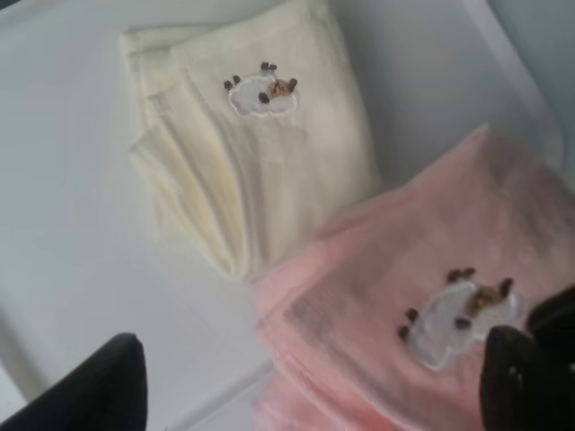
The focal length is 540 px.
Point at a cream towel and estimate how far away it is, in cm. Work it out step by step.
Position in the image: (252, 152)
Opposite edges: (226, 25), (273, 263)
Size in pixels = √((273 − 226)² + (263 − 25)²) = 243 px
Physical size ≈ 14.5 cm
Depth = focal length × physical size ÷ size in pixels = 540 × 14.5 ÷ 243 = 32.2 cm
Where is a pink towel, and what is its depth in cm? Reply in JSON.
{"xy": [421, 295], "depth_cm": 27.3}
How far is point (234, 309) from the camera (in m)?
0.341
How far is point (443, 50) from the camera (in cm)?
38.1
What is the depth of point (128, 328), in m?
0.329
